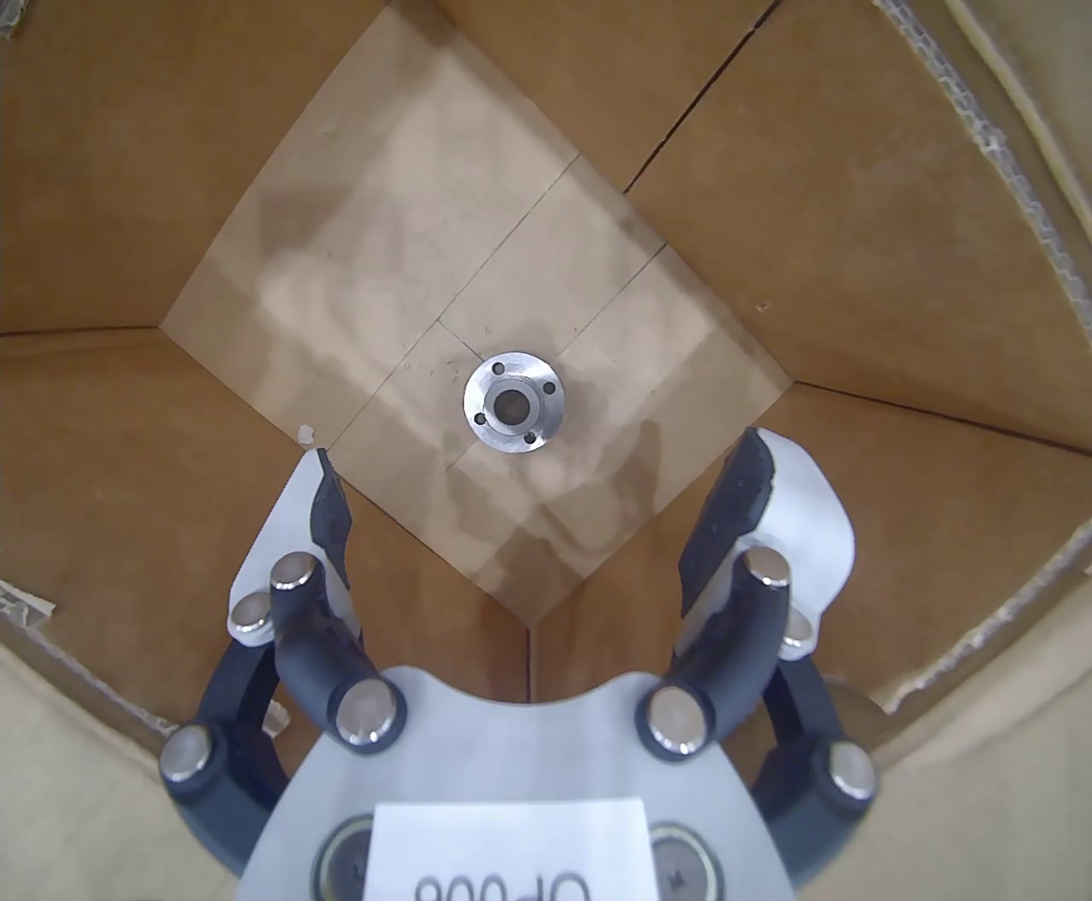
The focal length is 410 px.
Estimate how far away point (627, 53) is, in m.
0.116
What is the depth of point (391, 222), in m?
0.207
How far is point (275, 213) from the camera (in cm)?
20.4
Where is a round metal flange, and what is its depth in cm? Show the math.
Pixel: (514, 398)
Endpoints: (514, 351), (514, 452)
Span in the image = 452 - 351 = 101 px
Physical span ≈ 5.5 cm
Distance = focal length · physical span / span in the image = 410 · 5.5 / 101 = 22.3 cm
